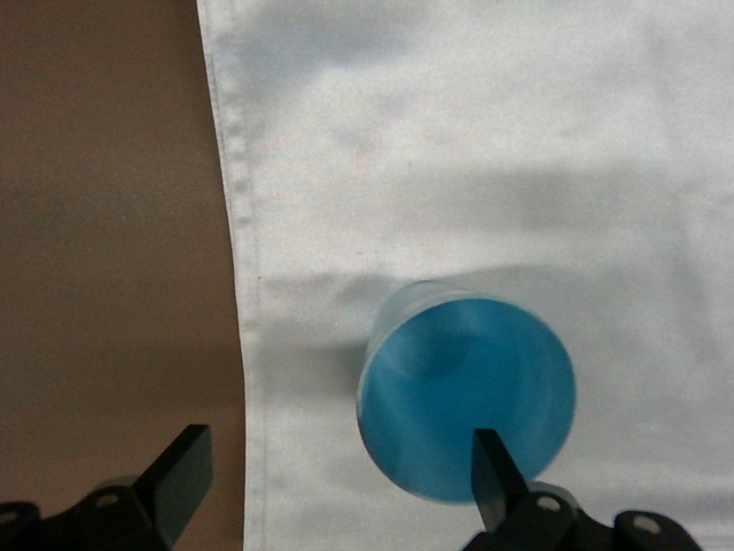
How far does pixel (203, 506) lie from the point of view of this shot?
It's 247 millimeters away.

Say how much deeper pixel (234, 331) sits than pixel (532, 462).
Pixel (234, 331) is 69 millimeters farther back.

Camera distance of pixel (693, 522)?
The depth is 252 millimeters.

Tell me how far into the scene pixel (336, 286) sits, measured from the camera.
Roughly 226 millimeters from the viewpoint.

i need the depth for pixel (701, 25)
That's 209 millimeters.

